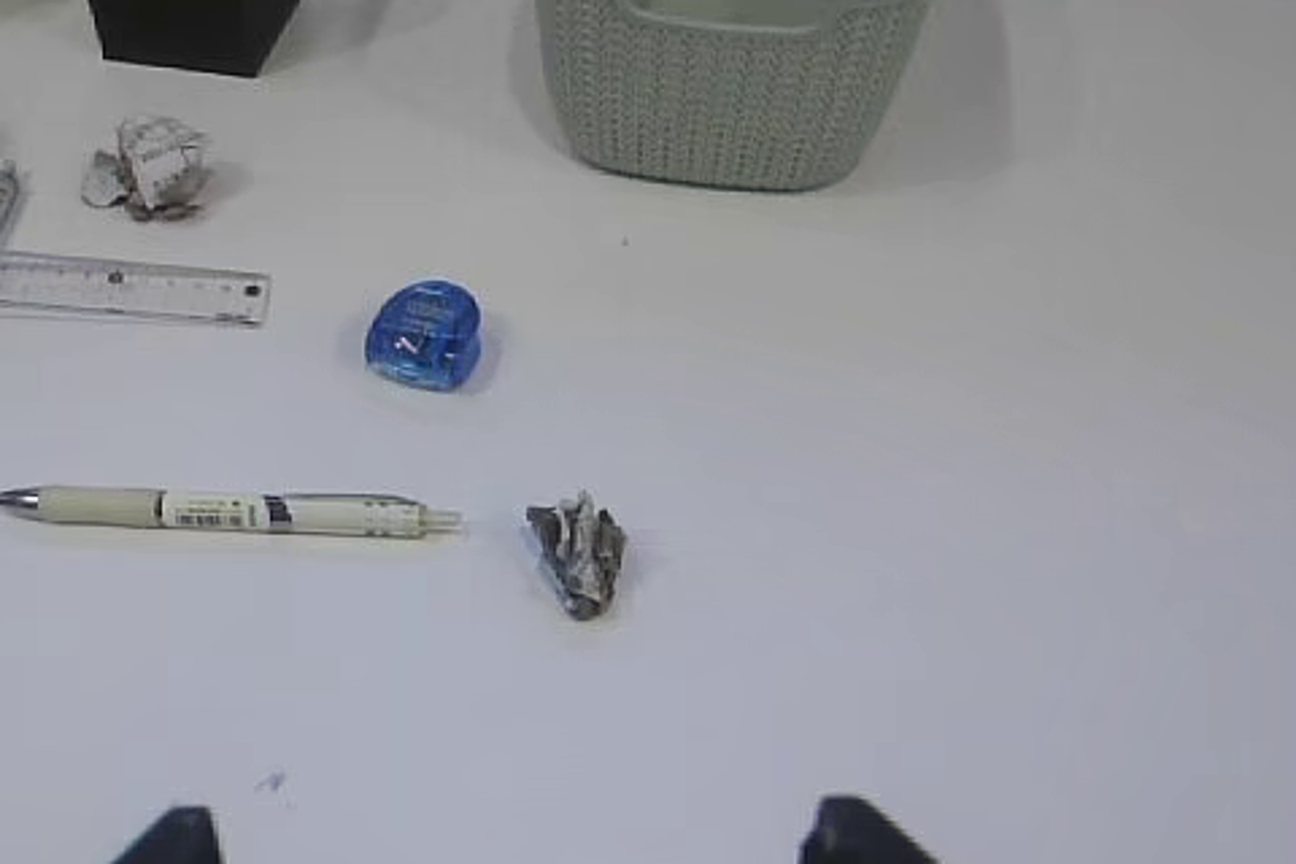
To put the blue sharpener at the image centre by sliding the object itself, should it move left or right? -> right
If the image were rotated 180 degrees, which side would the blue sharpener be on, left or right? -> right
